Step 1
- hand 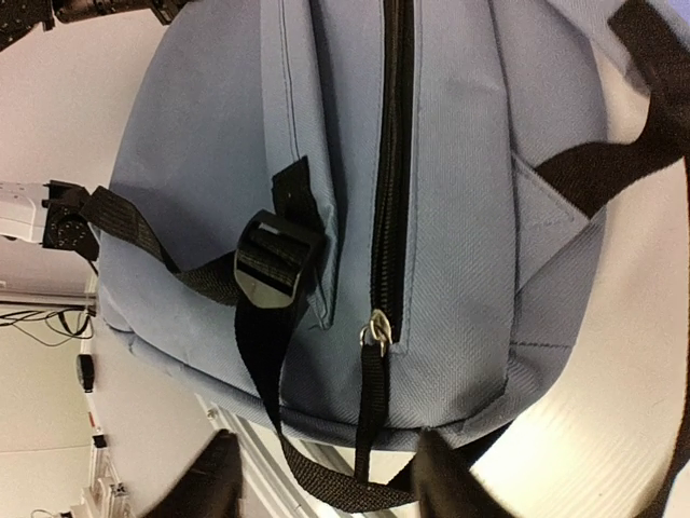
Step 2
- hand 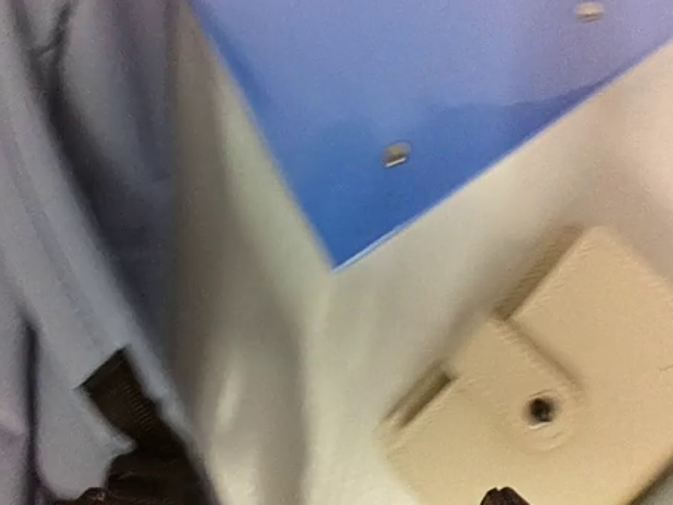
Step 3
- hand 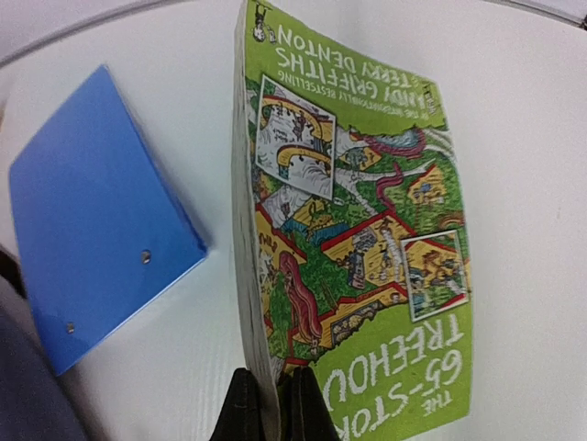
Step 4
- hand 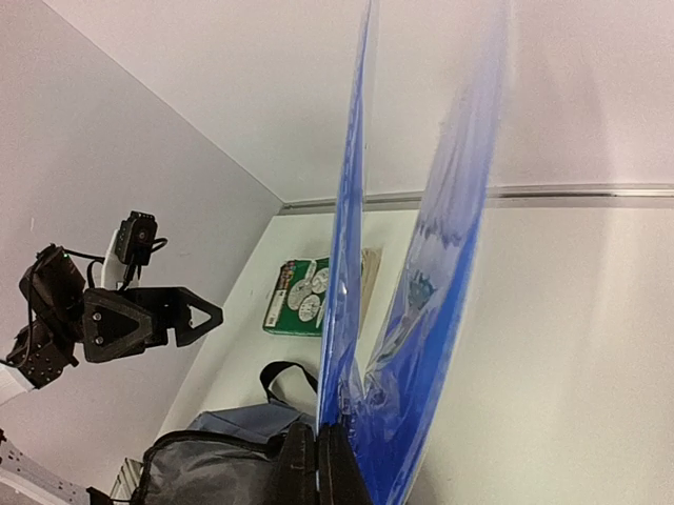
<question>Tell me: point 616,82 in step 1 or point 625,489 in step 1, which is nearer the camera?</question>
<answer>Point 625,489 in step 1, it seems.</answer>
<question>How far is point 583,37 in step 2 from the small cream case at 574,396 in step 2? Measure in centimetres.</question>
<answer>Somewhere around 12.4 centimeters.</answer>
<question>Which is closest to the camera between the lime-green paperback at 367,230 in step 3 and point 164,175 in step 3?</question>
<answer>The lime-green paperback at 367,230 in step 3, it seems.</answer>
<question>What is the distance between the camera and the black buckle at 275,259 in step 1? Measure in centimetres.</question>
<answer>About 14.6 centimeters from the camera.</answer>
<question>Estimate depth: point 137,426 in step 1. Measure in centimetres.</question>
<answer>The depth is 48.1 centimeters.</answer>
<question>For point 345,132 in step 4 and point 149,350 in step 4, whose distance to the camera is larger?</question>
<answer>Point 149,350 in step 4 sits farther back.</answer>
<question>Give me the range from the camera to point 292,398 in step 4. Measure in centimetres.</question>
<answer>49.9 centimeters or so.</answer>
